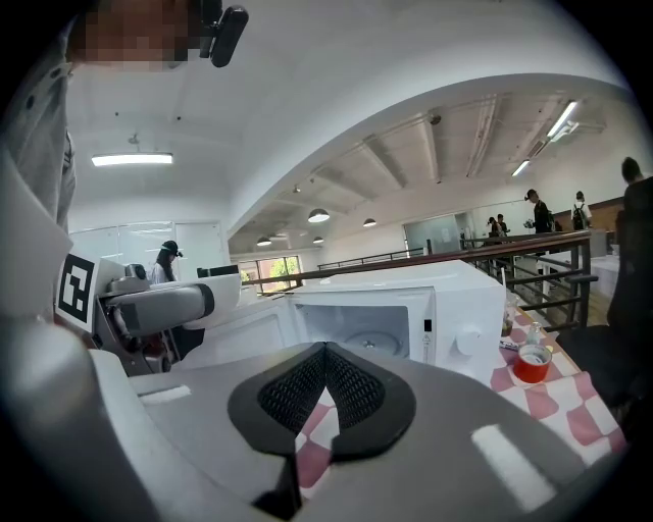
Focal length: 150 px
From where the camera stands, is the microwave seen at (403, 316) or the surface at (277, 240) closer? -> The microwave seen at (403, 316)
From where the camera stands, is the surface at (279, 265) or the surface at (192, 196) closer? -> The surface at (192, 196)
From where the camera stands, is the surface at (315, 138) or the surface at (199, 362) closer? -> The surface at (199, 362)
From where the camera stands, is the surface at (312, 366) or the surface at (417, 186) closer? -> The surface at (312, 366)
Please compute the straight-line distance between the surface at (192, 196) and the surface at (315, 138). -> 2.84 meters
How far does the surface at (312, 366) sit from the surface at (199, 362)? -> 0.32 meters
